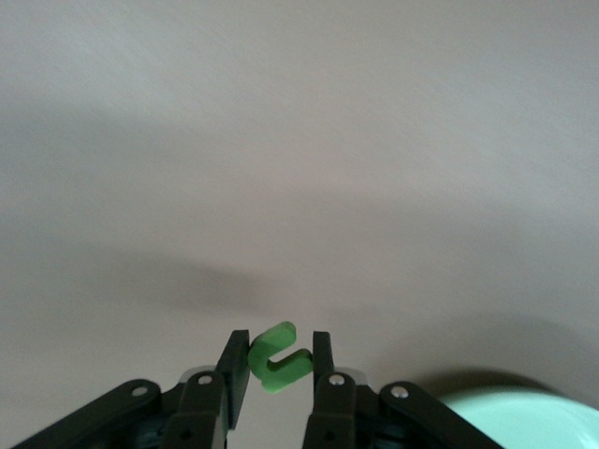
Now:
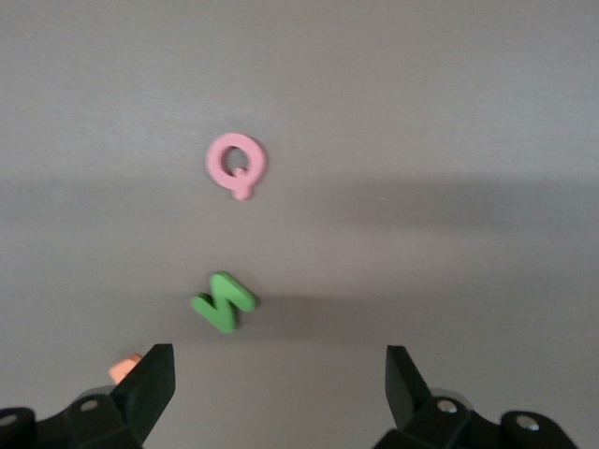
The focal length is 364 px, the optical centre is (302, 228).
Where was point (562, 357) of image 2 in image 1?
[269, 276]
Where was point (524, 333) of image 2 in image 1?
[233, 241]
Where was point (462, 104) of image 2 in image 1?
out of view
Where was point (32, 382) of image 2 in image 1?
out of view
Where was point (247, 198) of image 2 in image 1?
out of view
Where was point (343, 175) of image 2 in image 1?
[45, 14]
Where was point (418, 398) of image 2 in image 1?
on the gripper
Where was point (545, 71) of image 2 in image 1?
out of view
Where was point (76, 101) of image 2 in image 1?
out of view
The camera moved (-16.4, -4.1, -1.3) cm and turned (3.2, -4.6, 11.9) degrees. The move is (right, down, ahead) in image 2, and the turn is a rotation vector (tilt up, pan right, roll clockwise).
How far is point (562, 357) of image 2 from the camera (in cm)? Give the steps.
Match in image 1: (269, 276)
Lens distortion: small
Corrected for the turn = (269, 276) rotated by (-3.2, 4.6, -11.9) degrees = (311, 299)
Disparity in x = 311 − 562 = -251 px
Pixels from centre = 311 − 302 = 9 px
Depth = (focal length × move right − pixels from centre × move ahead) ÷ disparity = (364 × (-16.4) − 9 × (-1.3)) ÷ (-251) = (-5969.6 − (-11.7)) ÷ (-251) = -5957.9 ÷ (-251) = 23.7 cm
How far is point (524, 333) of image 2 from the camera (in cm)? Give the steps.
Match in image 1: (233, 241)
Lens distortion: small
Corrected for the turn = (233, 241) rotated by (-3.2, 4.6, -11.9) degrees = (269, 272)
Disparity in x = 269 − 524 = -255 px
Pixels from centre = 269 − 302 = -33 px
Depth = (focal length × move right − pixels from centre × move ahead) ÷ disparity = (364 × (-16.4) − (-33) × (-1.3)) ÷ (-255) = (-5969.6 − 42.9) ÷ (-255) = -6012.5 ÷ (-255) = 23.6 cm
